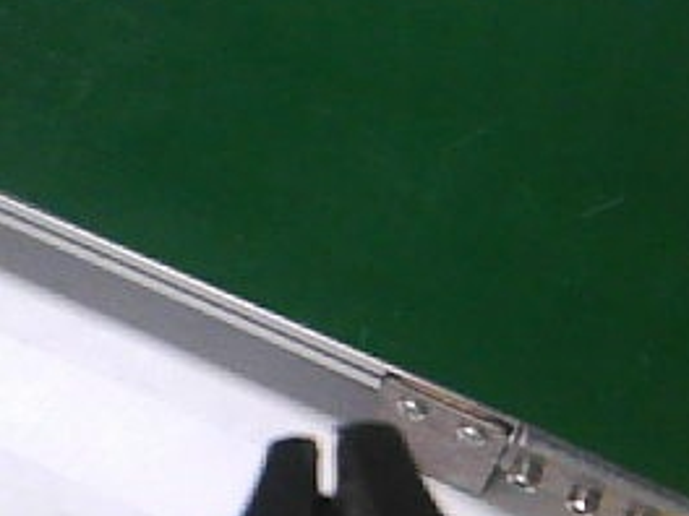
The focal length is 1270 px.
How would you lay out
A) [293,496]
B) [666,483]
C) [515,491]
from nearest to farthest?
1. [293,496]
2. [666,483]
3. [515,491]

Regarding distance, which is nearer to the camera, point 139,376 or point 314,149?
point 314,149

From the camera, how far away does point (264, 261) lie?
31.7 centimetres

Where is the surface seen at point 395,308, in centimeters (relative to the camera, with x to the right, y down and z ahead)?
(1.2, 1.2, 31.3)

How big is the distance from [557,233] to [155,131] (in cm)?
10.6

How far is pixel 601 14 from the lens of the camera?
0.34 m

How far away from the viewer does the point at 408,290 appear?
315 mm

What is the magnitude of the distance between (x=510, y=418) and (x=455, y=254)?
0.140ft

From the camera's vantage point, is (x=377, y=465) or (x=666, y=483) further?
(x=666, y=483)

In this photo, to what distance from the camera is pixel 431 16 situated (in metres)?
0.34

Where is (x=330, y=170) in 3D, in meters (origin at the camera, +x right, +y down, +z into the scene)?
(-0.004, -0.022, 0.326)

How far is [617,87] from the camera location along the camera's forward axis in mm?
335

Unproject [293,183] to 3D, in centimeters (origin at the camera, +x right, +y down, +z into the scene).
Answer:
(-1.3, -1.9, 32.5)

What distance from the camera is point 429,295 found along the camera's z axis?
31.4 centimetres

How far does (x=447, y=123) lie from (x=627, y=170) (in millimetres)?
47

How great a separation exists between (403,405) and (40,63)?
13.1cm

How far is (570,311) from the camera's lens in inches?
12.31

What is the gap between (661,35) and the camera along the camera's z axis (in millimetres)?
340

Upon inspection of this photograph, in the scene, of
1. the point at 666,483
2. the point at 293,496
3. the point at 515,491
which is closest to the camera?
the point at 293,496

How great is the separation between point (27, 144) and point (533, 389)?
5.59 inches

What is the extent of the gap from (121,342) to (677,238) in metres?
0.17

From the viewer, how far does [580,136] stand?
1.080ft

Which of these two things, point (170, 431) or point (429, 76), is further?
point (170, 431)
